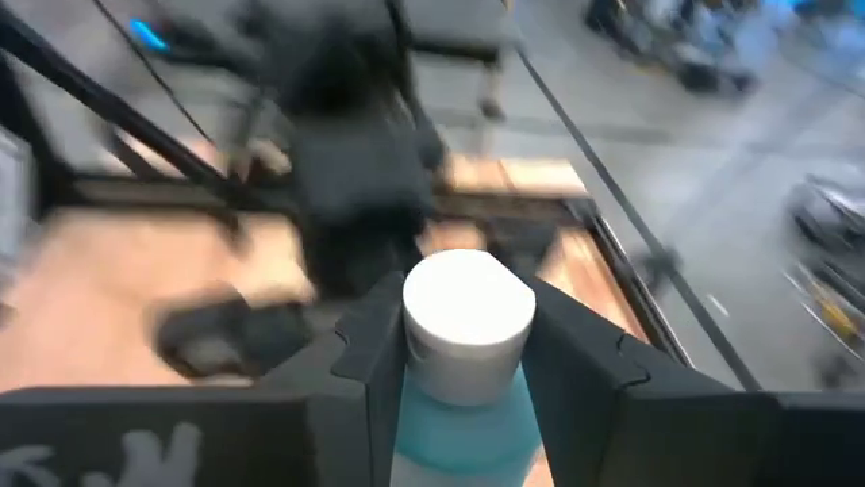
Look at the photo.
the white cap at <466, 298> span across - 2.4 centimeters.
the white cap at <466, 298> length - 3.4 centimeters.
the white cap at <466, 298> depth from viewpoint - 8.9 centimeters.
